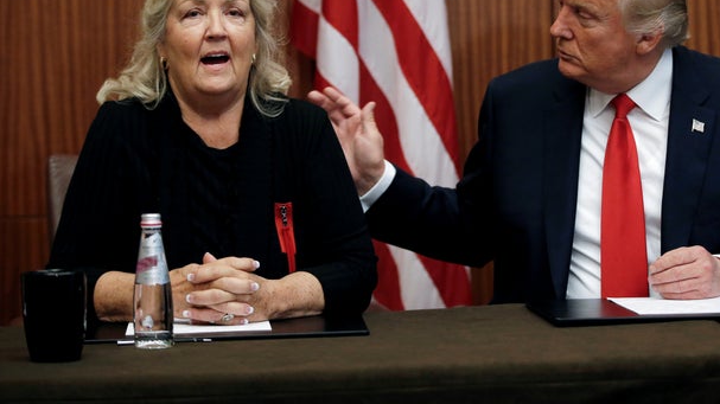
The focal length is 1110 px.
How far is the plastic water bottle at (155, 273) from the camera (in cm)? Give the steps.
Opposite edges: (153, 213), (152, 349)
Physical span ≈ 22.6 cm
Span in the image = √((153 − 152)² + (349 − 213)²) = 136 px
Depth = focal length × physical span / span in the image = 1110 × 22.6 / 136 = 184.5 cm
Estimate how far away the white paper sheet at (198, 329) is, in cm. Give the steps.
Opposite edges: (126, 329), (271, 326)
Physical span ≈ 26.5 cm
Span in the image = √((271 − 126)² + (329 − 326)²) = 145 px
Depth = focal length × physical span / span in the image = 1110 × 26.5 / 145 = 202.9 cm
